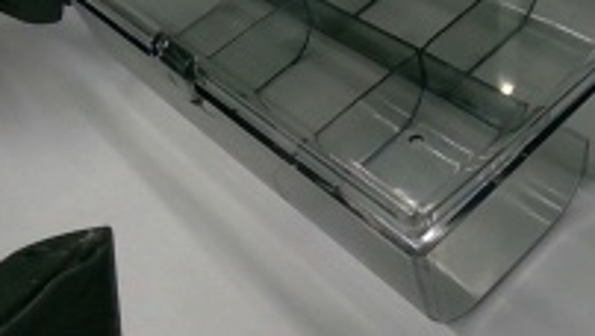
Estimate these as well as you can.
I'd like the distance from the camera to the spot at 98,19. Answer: ~226 mm
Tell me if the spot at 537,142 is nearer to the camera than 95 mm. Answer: No
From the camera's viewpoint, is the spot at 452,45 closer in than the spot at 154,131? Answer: Yes
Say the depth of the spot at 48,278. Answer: ~74 mm
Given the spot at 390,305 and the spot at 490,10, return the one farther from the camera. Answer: The spot at 490,10
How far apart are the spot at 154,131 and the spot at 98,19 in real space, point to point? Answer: ~46 mm
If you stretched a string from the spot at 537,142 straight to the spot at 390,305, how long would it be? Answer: ~62 mm
